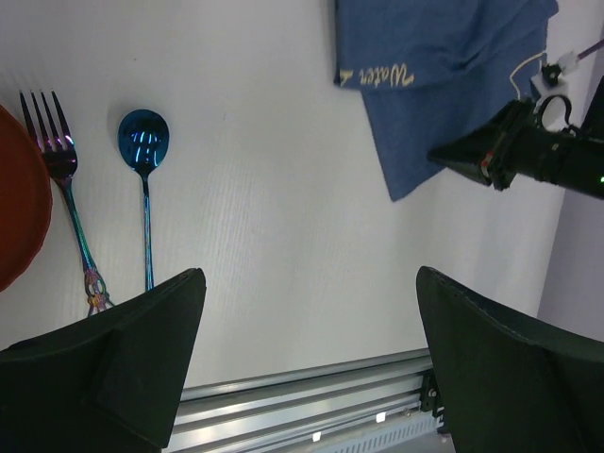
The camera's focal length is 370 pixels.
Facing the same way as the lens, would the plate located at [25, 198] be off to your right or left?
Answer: Left.
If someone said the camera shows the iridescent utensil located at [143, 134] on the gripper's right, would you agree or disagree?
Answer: Disagree.
